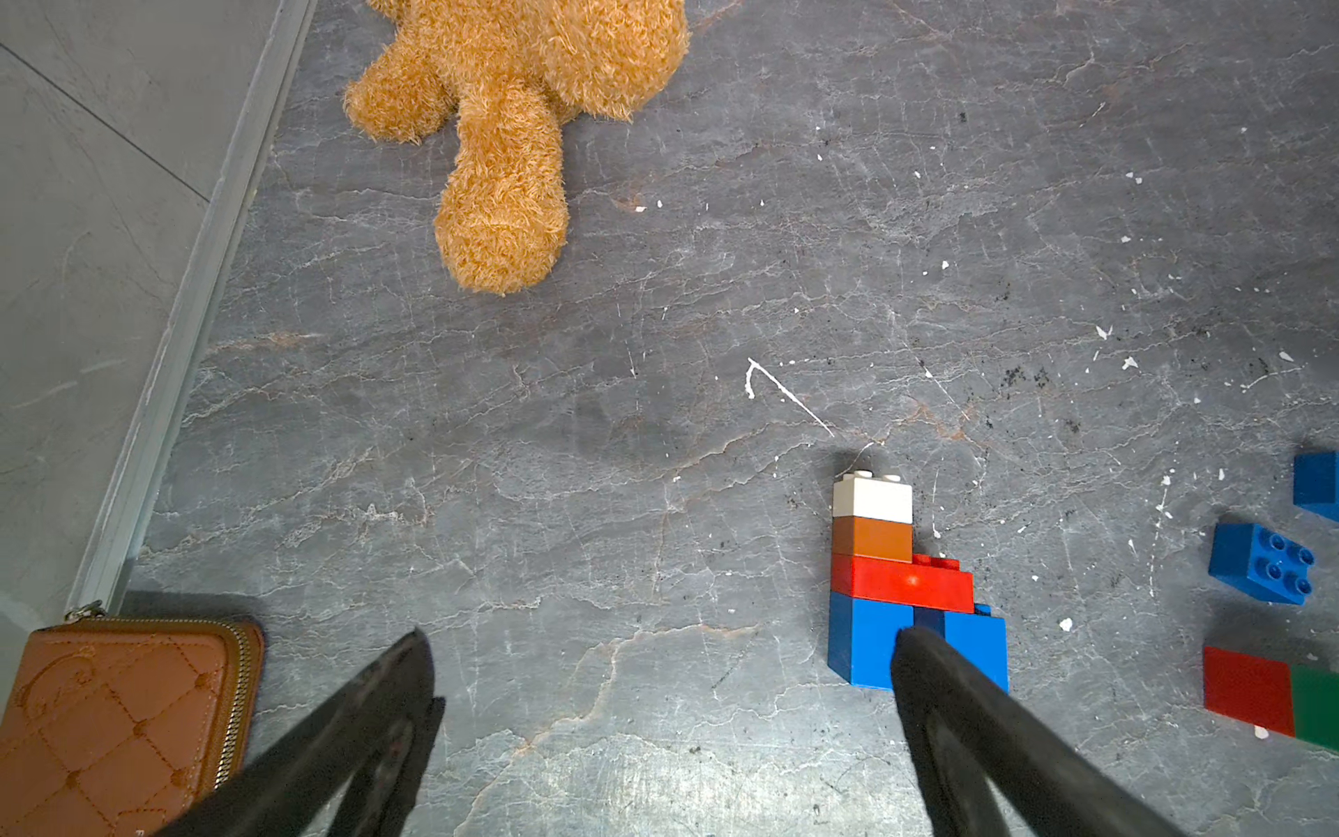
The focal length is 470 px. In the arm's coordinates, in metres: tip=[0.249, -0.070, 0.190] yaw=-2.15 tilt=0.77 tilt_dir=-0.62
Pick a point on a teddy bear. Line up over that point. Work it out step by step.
Teddy bear: at (507, 108)
Spot straight below the gripper: (657, 597)
Gap right in the image ~ -0.088 m
Gap up in the image ~ 0.254 m
Image right, in the arm's axes = (cos(yaw), sin(yaw)) = (cos(-2.15), sin(-2.15)) = (-0.547, -0.837)
Image up, in the arm's axes = (-sin(yaw), cos(yaw)) = (0.837, -0.547)
Move = gap right * image right + gap up * image up = -0.088 * (-0.547, -0.837) + 0.254 * (0.837, -0.547) = (0.261, -0.065) m
New position = tip + move = (0.249, -0.070) + (0.261, -0.065) = (0.510, -0.135) m
Length of the move = sqrt(0.261**2 + (-0.065)**2) = 0.269 m
Lined up to begin with (within 0.02 m)? 0.269 >= 0.02, so no
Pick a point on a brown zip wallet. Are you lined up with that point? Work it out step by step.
Brown zip wallet: at (124, 718)
Spot straight below the gripper: (657, 597)
Gap right in the image ~ -0.249 m
Gap up in the image ~ -0.046 m
Image right, in the arm's axes = (cos(yaw), sin(yaw)) = (cos(-2.15), sin(-2.15)) = (-0.547, -0.837)
Image up, in the arm's axes = (-sin(yaw), cos(yaw)) = (0.837, -0.547)
Move = gap right * image right + gap up * image up = -0.249 * (-0.547, -0.837) + (-0.046) * (0.837, -0.547) = (0.098, 0.234) m
New position = tip + move = (0.249, -0.070) + (0.098, 0.234) = (0.347, 0.164) m
Length of the move = sqrt(0.098**2 + 0.234**2) = 0.254 m
Lined up (within 0.02 m)? 0.254 >= 0.02, so no
